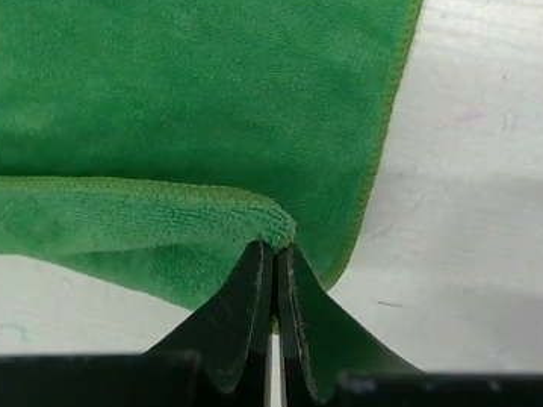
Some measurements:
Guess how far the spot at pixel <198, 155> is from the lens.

9.1 in

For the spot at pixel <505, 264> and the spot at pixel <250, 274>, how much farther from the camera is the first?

4.8 in

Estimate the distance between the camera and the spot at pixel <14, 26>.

8.9 in

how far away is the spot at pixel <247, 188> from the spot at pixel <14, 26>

4.3 in

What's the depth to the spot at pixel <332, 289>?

9.9 in

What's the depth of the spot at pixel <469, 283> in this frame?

9.7 in

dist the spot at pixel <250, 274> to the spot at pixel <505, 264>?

6.2 in

